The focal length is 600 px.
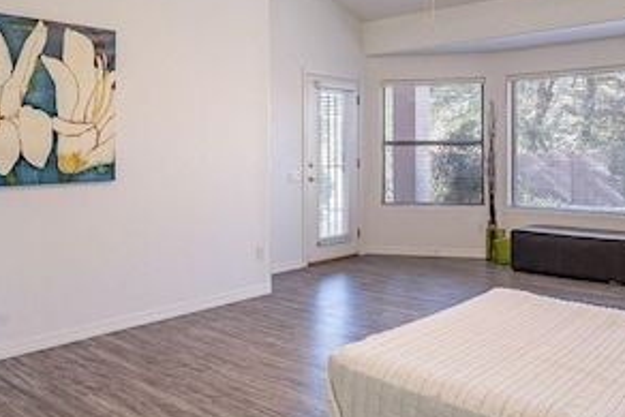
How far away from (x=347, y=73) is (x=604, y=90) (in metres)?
2.78

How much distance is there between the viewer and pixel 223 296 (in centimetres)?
511

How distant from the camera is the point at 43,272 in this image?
397 centimetres

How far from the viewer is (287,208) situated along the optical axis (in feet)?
21.0

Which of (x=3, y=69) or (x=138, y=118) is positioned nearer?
(x=3, y=69)

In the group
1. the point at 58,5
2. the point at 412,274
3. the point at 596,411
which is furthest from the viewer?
the point at 412,274

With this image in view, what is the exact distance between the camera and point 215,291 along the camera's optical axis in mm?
5056

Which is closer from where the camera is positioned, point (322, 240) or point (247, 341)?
point (247, 341)

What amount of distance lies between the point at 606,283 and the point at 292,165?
3277 millimetres

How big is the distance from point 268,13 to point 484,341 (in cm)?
395

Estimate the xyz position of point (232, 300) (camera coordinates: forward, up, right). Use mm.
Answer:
(5162, -753, -683)

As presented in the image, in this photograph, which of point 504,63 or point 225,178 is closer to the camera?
point 225,178

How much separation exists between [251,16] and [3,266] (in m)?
2.84

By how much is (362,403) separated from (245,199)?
3.20m

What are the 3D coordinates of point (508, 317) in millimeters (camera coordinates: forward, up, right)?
(2848, -486, 893)

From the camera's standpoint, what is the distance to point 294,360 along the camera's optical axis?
3801 mm

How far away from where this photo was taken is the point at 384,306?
16.5 feet

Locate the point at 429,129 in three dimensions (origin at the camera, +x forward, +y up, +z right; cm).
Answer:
(730, 99, 141)

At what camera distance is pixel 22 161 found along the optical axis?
3.77 meters

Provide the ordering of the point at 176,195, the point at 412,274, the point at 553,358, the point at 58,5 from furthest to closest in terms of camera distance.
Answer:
1. the point at 412,274
2. the point at 176,195
3. the point at 58,5
4. the point at 553,358

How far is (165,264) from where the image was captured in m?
4.69

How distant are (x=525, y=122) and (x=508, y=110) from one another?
239mm

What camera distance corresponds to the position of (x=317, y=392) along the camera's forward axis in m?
3.32
